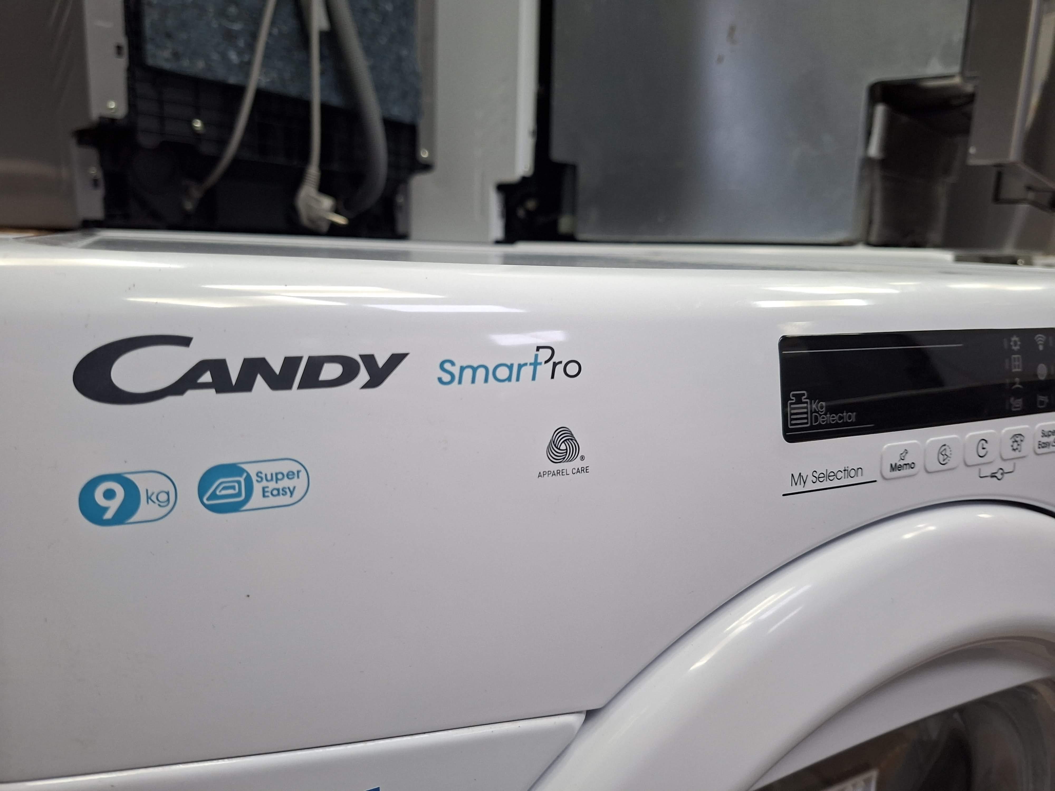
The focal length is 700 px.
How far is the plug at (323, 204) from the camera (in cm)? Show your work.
Endpoints: (310, 166), (344, 224)
Real size: about 6.7 cm
Size in the image = sqrt((344 - 310)^2 + (224 - 166)^2) = 67 px
Distance from the camera = focal length * real size / size in the image = 700 * 6.7 / 67 = 70.0 cm
